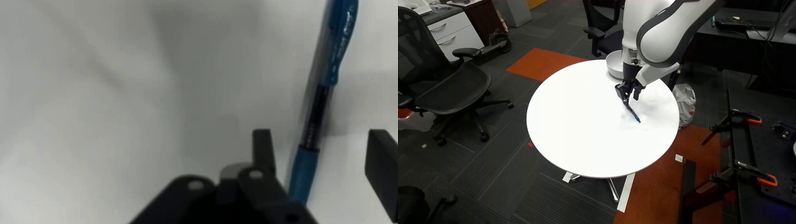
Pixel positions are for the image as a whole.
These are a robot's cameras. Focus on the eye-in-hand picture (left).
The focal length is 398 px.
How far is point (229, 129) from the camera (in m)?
0.197
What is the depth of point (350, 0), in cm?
17.1
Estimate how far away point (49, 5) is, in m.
0.181
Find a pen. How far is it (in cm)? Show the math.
Position in the image: (325, 93)
Edge pixels: (308, 79), (335, 85)
Span in pixels = √((335 − 308)² + (85 − 79)²) = 28 px
Actual span ≈ 1.3 cm
Distance = focal length × actual span ÷ span in pixels = 398 × 1.3 ÷ 28 = 18.5 cm
